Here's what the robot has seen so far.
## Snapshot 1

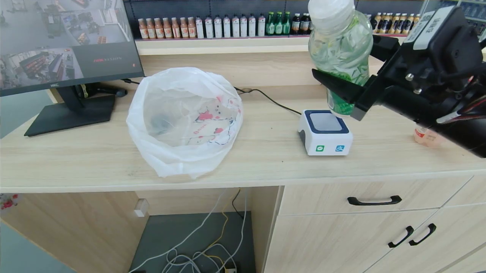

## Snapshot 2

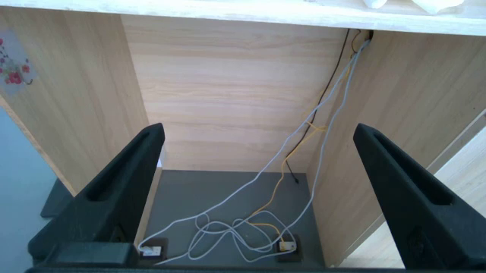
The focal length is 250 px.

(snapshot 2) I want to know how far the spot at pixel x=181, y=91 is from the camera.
37.9 in
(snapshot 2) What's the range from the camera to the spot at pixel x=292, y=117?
41.4 in
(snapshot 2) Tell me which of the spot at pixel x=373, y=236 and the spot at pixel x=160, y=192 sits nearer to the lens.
the spot at pixel x=373, y=236
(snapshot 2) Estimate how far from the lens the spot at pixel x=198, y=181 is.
49.0 in
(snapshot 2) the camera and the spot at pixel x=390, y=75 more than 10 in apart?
yes
